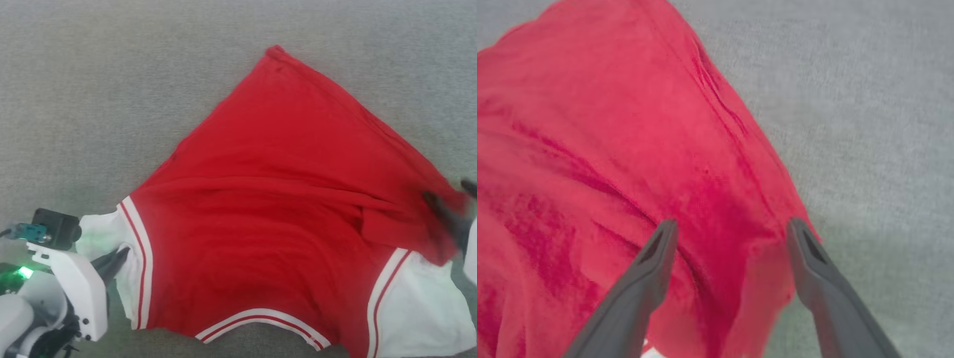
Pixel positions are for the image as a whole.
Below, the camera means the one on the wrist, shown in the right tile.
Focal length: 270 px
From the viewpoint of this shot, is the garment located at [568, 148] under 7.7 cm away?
No
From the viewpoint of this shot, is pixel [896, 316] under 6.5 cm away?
No
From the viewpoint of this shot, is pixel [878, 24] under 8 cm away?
No
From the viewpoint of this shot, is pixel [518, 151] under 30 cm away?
Yes
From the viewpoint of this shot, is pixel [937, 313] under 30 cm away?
Yes
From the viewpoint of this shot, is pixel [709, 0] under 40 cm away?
Yes
